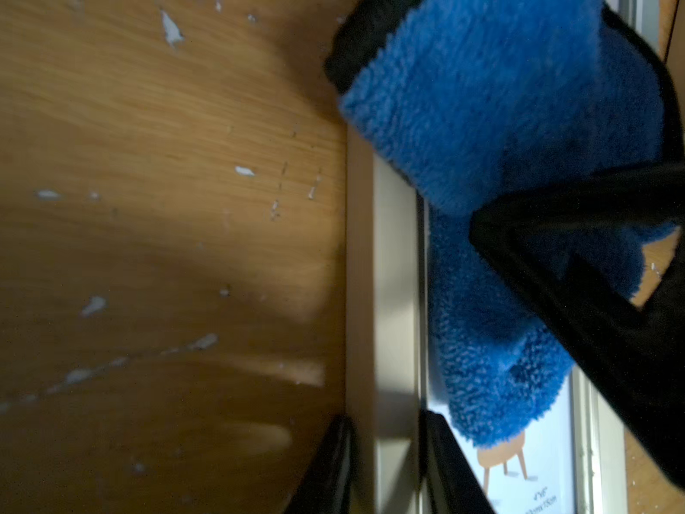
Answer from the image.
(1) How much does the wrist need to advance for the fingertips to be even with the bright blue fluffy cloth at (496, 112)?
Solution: The bright blue fluffy cloth at (496, 112) is 0.026 meters ahead.
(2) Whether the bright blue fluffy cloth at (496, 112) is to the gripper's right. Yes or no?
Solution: Yes.
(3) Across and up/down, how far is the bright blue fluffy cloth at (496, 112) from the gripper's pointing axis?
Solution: Aligning the claw with the bright blue fluffy cloth at (496, 112) in the gripper's own frame takes 0.033 meters to the right and 0.086 meters up.
